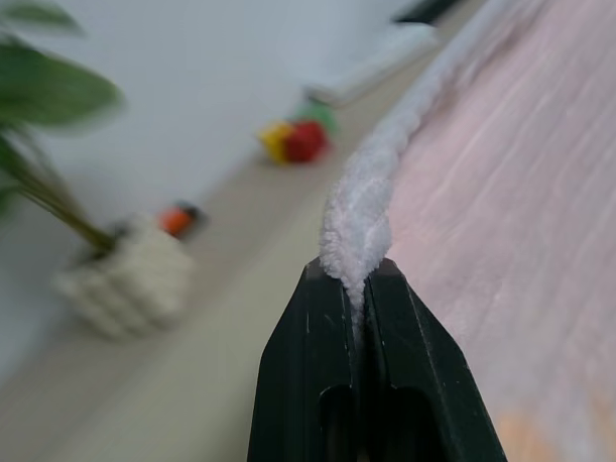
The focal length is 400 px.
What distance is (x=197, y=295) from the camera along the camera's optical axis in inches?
15.73

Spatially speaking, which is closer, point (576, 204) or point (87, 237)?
point (576, 204)

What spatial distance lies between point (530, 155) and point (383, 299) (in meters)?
0.112

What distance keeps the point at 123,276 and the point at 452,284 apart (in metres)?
0.324

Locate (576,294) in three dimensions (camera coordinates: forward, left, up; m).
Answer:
(0.127, -0.087, -0.020)

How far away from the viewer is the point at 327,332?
6.6 cm

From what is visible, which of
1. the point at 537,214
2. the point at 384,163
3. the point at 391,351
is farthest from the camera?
the point at 537,214

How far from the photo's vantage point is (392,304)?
7.1 cm

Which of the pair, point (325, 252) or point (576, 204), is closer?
point (325, 252)

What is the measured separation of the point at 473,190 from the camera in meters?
0.134

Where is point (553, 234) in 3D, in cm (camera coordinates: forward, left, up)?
(13.5, -8.5, -0.1)

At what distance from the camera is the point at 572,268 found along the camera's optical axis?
13.1cm

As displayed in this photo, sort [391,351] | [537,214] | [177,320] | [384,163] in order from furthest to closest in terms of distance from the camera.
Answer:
[177,320], [537,214], [384,163], [391,351]

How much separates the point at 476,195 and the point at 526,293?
3.5cm

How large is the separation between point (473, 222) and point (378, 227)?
57 millimetres

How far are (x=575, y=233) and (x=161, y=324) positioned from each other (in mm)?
356

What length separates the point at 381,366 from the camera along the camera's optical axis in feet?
0.206

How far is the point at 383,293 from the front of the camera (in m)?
0.073

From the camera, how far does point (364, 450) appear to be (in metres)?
0.066

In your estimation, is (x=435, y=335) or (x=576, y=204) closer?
(x=435, y=335)

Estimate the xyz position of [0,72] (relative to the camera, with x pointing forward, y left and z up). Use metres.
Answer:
(0.272, 0.213, 0.110)

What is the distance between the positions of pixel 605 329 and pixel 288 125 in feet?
1.465

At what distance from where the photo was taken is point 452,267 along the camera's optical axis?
120 millimetres
